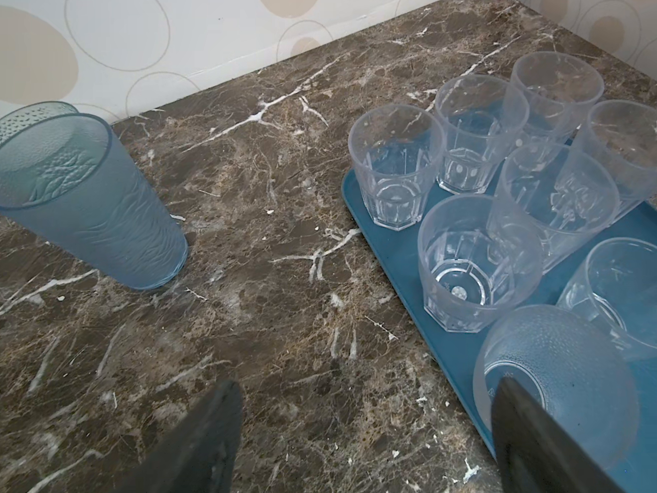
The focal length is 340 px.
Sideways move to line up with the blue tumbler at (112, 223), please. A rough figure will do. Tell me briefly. Maybe 7 inches to the left.
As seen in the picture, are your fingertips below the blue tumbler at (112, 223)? Yes.
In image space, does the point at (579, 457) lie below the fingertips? Yes.
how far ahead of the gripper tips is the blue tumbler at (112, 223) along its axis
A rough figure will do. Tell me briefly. 6 inches.
